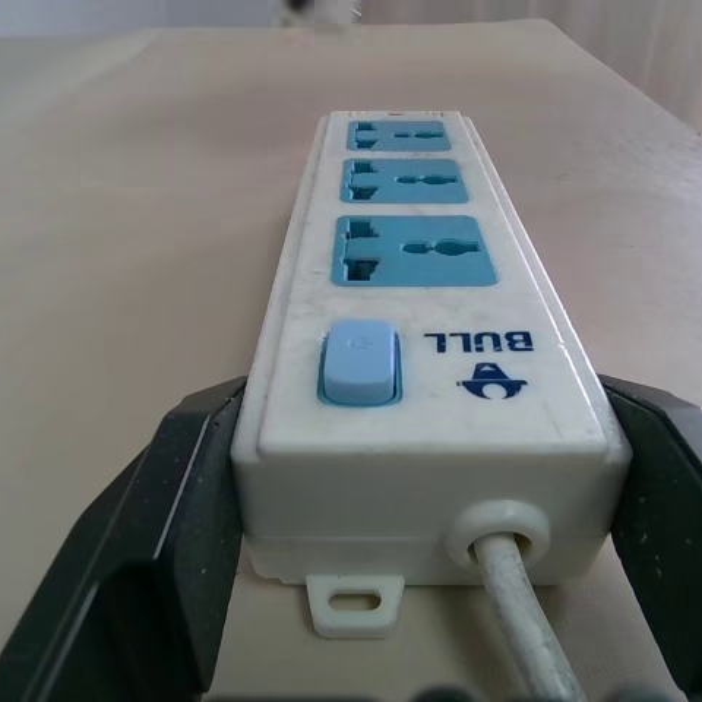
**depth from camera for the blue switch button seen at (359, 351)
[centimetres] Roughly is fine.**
9cm

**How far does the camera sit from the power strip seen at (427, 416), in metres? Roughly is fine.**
0.09m

